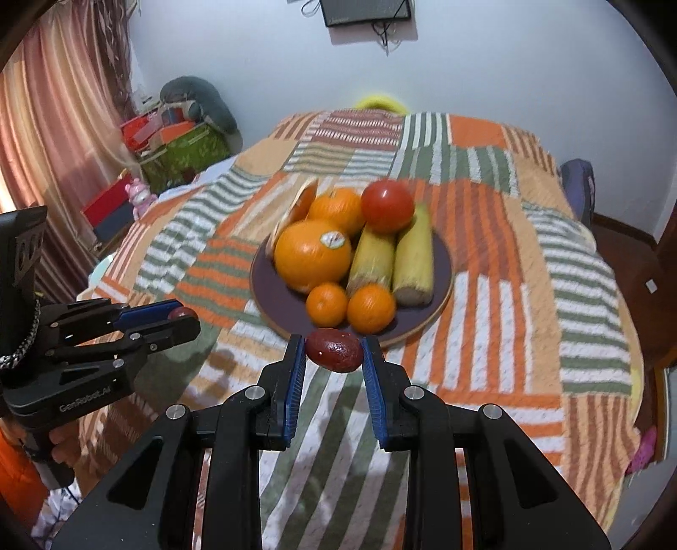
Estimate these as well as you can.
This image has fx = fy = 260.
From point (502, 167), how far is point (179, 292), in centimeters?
Roughly 49.7 cm.
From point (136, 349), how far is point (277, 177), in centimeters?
Roughly 38.6 cm.
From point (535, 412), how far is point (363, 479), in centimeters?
Roughly 13.8 cm.
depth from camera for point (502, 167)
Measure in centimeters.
Roughly 32.4 cm.
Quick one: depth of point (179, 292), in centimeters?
Close to 27.8 cm.
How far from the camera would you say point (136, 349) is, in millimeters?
Looks like 112 mm.
